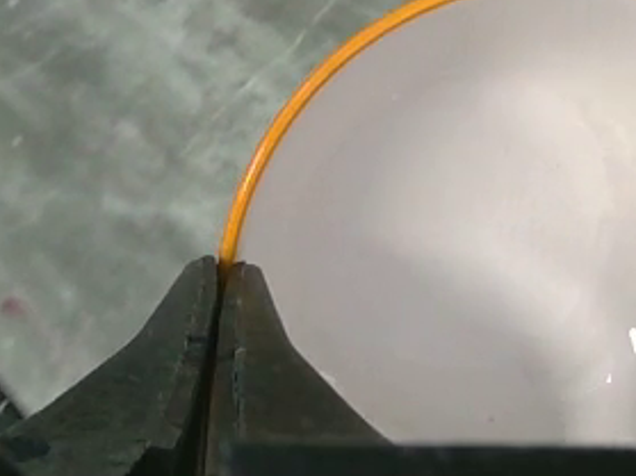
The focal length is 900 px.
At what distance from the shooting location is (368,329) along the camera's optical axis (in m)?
0.166

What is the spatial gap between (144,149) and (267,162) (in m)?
0.120

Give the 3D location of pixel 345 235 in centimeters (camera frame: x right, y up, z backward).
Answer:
(0.5, 0.1, -16.1)

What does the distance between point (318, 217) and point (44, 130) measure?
0.148 m

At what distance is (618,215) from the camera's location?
17.4cm

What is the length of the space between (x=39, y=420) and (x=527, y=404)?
0.383ft

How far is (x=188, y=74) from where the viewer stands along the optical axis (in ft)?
0.799

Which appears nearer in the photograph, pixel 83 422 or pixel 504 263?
pixel 83 422

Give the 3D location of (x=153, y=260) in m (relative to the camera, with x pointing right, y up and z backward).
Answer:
(-0.050, -0.007, -0.268)

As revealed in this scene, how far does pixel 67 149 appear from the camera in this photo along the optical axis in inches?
10.69

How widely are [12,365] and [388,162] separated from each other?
200 millimetres

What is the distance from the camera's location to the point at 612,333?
180mm

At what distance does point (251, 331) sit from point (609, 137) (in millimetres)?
89

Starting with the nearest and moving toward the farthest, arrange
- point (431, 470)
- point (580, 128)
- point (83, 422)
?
point (431, 470) < point (83, 422) < point (580, 128)

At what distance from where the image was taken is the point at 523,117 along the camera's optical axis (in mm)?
165

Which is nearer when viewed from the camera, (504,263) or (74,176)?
(504,263)

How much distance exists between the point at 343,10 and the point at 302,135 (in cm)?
8.0

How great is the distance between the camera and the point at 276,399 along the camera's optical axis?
3.53 inches

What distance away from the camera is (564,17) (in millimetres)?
150

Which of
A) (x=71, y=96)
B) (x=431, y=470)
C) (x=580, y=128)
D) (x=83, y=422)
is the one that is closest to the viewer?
(x=431, y=470)

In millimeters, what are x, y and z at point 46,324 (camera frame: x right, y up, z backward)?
(-91, -29, -296)

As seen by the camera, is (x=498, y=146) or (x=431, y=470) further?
(x=498, y=146)

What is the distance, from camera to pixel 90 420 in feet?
0.271
